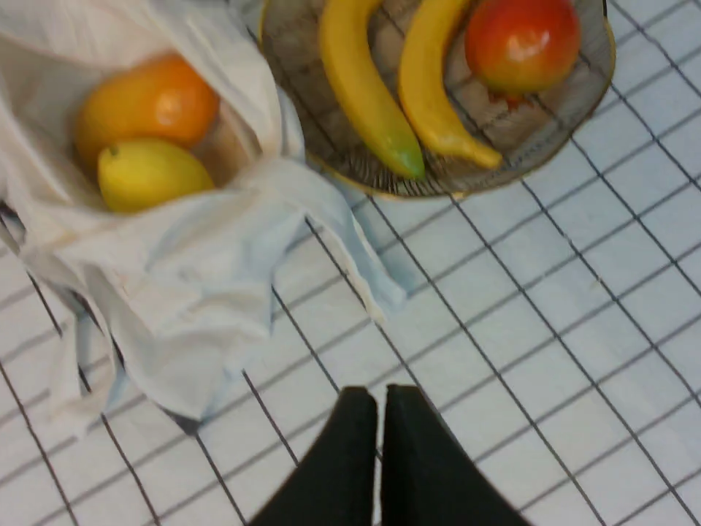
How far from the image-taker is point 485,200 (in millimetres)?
465

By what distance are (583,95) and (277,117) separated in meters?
0.209

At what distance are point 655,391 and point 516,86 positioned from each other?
21.8 centimetres

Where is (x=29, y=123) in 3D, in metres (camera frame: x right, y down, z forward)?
(-0.199, -0.087, 0.418)

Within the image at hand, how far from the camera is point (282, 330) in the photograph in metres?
0.454

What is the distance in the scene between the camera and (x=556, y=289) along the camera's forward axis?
0.442 metres

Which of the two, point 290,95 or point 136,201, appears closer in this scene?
point 136,201

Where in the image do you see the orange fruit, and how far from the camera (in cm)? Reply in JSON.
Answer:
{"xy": [147, 109], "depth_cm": 43.1}

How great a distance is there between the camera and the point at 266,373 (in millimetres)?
447

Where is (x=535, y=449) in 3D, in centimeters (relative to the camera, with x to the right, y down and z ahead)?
(11.8, 11.9, 41.6)

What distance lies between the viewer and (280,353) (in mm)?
450

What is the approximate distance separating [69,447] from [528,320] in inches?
12.54

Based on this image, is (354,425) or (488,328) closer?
(354,425)

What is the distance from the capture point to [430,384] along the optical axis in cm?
43.4

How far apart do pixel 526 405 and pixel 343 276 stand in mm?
150

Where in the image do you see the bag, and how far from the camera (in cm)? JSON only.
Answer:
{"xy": [172, 278], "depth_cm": 38.8}

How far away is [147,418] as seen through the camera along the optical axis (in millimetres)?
447

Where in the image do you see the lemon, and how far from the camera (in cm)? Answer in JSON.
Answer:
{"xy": [151, 174], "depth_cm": 39.6}

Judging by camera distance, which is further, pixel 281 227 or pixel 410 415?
pixel 281 227

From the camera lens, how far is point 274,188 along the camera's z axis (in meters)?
0.383
